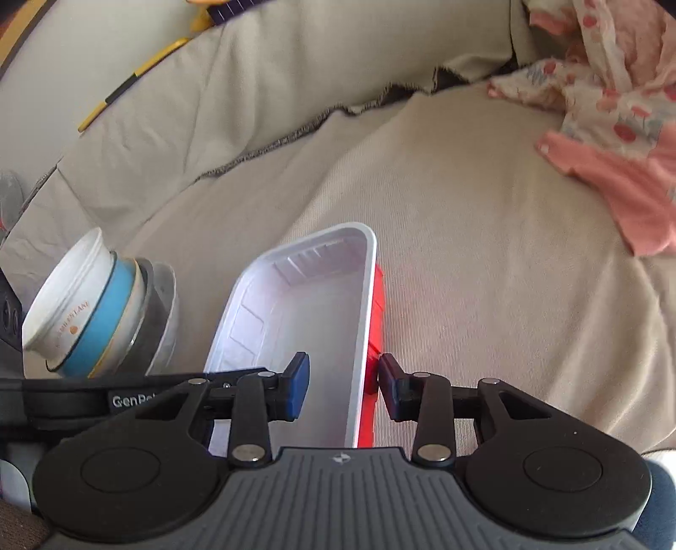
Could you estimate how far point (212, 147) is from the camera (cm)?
53 cm

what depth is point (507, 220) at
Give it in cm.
22 cm

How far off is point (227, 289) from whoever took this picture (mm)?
291 mm

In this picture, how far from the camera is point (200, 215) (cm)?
44 cm

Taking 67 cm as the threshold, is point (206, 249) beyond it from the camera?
no

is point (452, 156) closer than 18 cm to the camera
no

